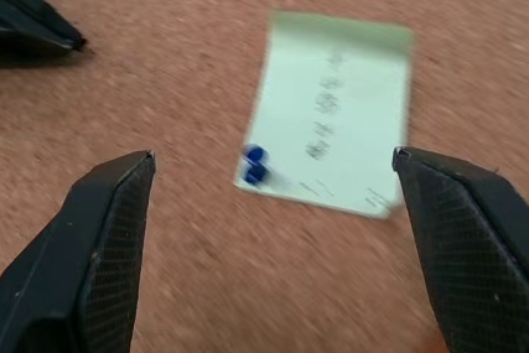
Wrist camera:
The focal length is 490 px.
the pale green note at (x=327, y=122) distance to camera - 18 centimetres
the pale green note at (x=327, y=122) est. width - 6 centimetres
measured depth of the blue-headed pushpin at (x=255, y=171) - 17 centimetres
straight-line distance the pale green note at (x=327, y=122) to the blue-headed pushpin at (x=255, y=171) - 4 centimetres
